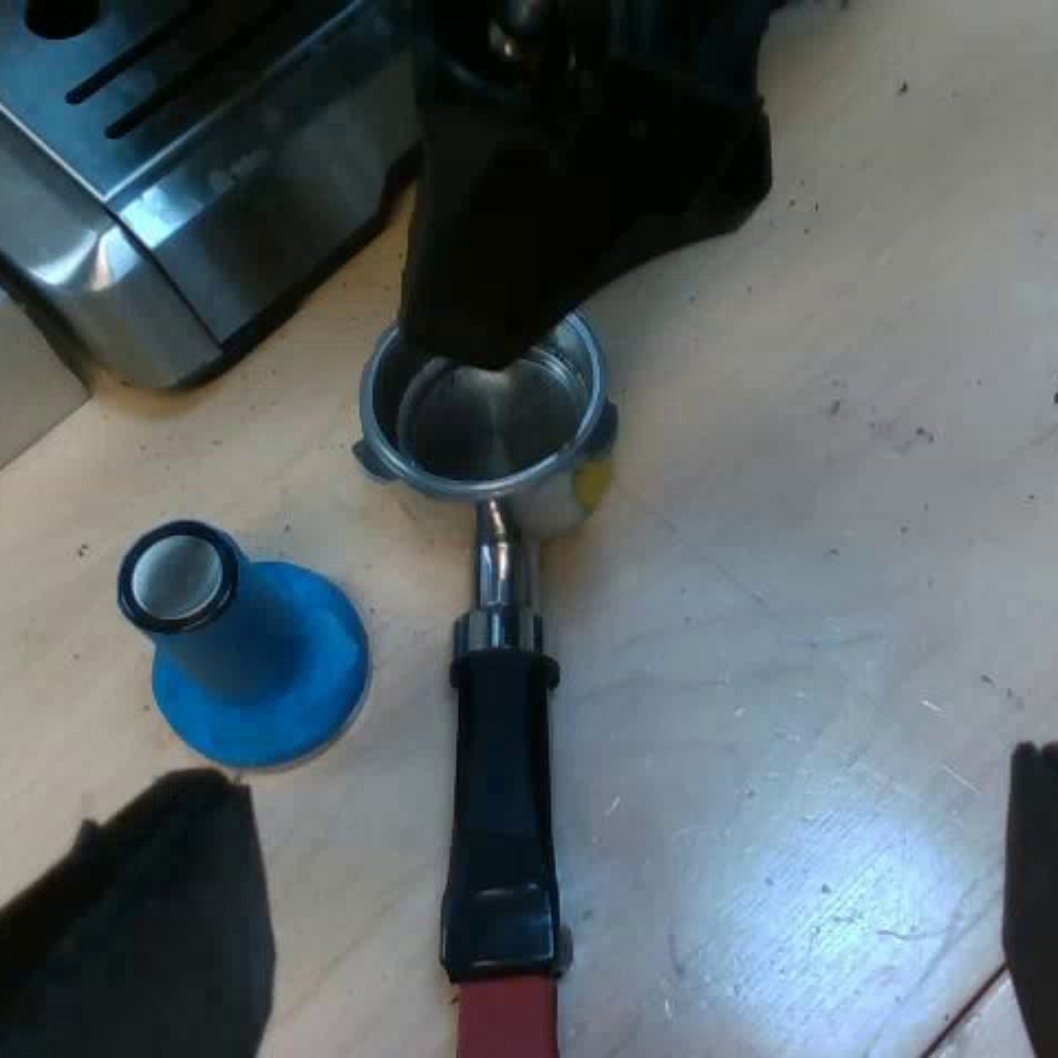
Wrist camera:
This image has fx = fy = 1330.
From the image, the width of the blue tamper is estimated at 4.7 cm.
